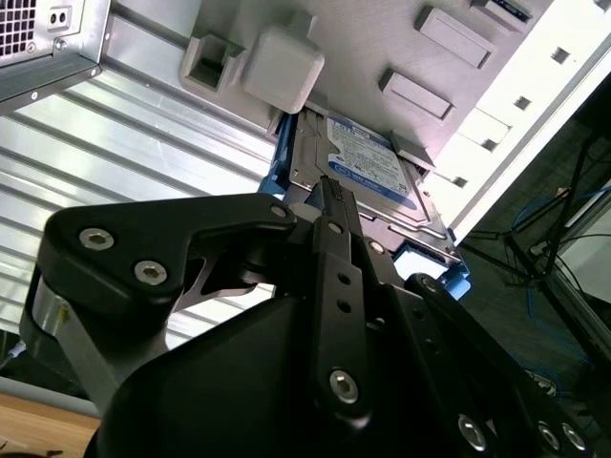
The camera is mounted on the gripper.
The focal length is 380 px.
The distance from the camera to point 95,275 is 2.7 inches.
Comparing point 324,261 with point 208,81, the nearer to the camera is point 324,261.
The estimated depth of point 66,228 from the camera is 2.9 inches.
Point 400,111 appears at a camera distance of 11.7 inches.
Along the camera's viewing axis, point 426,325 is 3.5 inches out.
